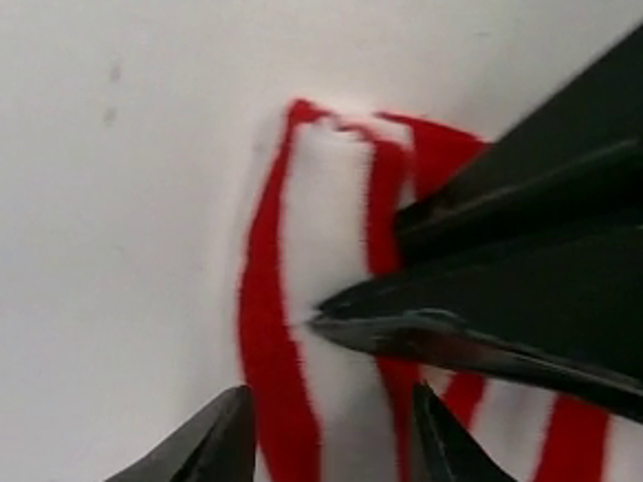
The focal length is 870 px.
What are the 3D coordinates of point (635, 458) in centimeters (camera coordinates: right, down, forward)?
(6.8, 4.7, 18.2)

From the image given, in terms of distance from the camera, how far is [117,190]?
0.164m

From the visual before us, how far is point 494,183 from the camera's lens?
12.6cm

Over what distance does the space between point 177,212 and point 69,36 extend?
0.036 metres

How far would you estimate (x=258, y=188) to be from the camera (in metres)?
0.165

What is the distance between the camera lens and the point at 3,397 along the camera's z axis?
173 millimetres

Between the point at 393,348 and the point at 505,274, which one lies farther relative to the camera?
the point at 393,348

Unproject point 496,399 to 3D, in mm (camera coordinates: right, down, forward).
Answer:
(36, 33, 177)

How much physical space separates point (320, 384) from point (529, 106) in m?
0.068

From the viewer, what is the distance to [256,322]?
0.170 m

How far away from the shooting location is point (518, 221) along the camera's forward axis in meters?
0.123

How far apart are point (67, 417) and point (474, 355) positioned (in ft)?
0.280

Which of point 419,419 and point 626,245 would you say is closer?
point 626,245

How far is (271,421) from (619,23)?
102mm

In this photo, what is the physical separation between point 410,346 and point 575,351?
2.09 inches

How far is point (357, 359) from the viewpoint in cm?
17.3

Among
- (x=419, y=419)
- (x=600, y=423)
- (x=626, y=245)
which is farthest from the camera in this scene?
(x=600, y=423)

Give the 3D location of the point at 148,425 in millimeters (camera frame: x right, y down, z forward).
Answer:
(-35, 38, 175)

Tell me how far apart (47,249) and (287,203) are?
0.151 ft

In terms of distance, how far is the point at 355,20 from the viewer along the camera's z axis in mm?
158

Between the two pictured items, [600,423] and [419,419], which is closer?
[419,419]

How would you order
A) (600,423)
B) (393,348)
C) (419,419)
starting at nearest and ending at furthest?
(419,419) → (393,348) → (600,423)

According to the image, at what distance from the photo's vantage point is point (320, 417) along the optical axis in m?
0.176
